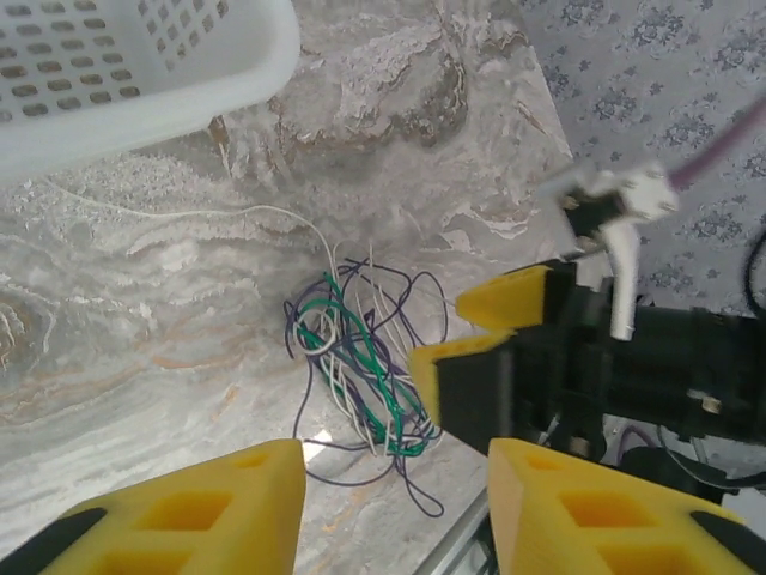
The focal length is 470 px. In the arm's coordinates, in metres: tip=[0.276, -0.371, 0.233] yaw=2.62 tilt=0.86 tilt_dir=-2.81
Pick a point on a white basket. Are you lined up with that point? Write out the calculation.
White basket: pixel (104, 77)
Spot straight below the gripper: (164, 400)
Error right in the image ≈ -0.046 m
Error up in the image ≈ 0.176 m
Image right, in the arm's axes = (cos(yaw), sin(yaw)) = (cos(2.62), sin(2.62)) = (-0.867, 0.498)
Image up, in the arm's axes = (-sin(yaw), cos(yaw)) = (-0.498, -0.867)
Move = error right * image right + error up * image up = -0.046 * (-0.867, 0.498) + 0.176 * (-0.498, -0.867) = (-0.048, -0.175) m
Target = tip + move = (0.276, -0.371) + (-0.048, -0.175) = (0.228, -0.546) m
Distance to move = sqrt((-0.048)^2 + (-0.175)^2) = 0.181 m
Lined up (within 0.02 m)? 0.181 >= 0.02, so no
